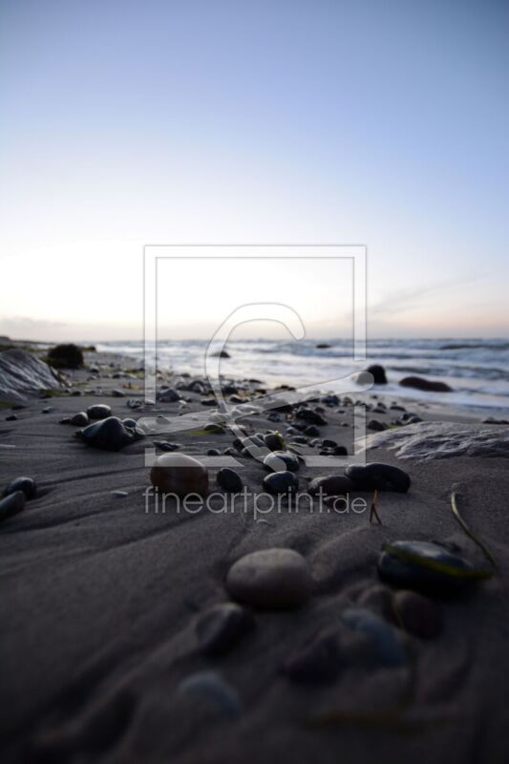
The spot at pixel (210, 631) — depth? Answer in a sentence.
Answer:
It's 29.7 cm away.
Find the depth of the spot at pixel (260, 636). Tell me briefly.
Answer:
Somewhere near 29.9 cm.
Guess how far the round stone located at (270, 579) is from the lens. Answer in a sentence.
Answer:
I'd estimate 33.2 cm.
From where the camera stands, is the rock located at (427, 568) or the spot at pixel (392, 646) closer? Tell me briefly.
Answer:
The spot at pixel (392, 646).
